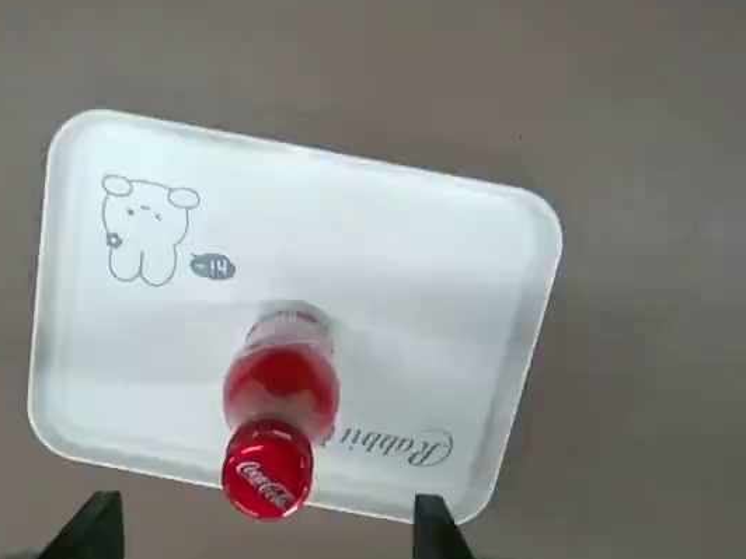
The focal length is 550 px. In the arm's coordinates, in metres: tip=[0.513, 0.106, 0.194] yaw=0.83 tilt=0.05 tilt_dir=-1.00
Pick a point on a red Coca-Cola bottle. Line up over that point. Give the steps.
Red Coca-Cola bottle: at (279, 391)
Going straight down, the gripper lands at: (273, 491)
Error right in the picture ~ -0.001 m
Error up in the picture ~ 0.017 m
Picture right, in the arm's axes = (cos(yaw), sin(yaw)) = (cos(0.83), sin(0.83)) = (0.675, 0.738)
Picture up, in the arm's axes = (-sin(yaw), cos(yaw)) = (-0.738, 0.675)
Move = error right * picture right + error up * picture up = -0.001 * (0.675, 0.738) + 0.017 * (-0.738, 0.675) = (-0.013, 0.011) m
New position = tip + move = (0.513, 0.106) + (-0.013, 0.011) = (0.500, 0.117) m
Length of the move = sqrt((-0.013)**2 + 0.011**2) = 0.017 m
Already lined up (within 0.02 m)? 0.017 < 0.02, so yes
